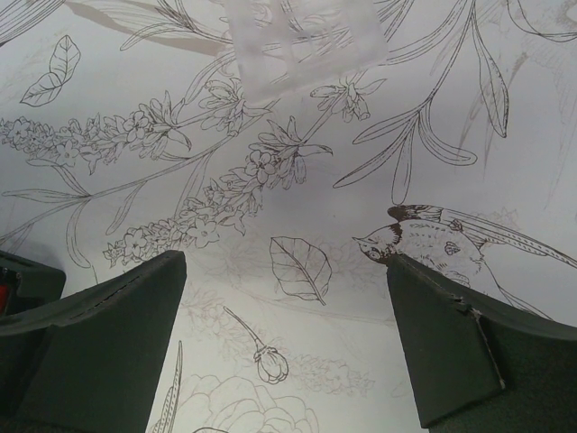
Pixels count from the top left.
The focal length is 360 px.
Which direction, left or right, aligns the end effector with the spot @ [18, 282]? left
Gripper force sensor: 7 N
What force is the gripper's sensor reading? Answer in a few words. 7 N
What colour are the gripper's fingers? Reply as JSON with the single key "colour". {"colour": "dark grey"}
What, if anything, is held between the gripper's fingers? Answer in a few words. Nothing is held.
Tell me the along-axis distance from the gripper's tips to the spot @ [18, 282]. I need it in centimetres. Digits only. 3
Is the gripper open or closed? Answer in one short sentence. The gripper is open.
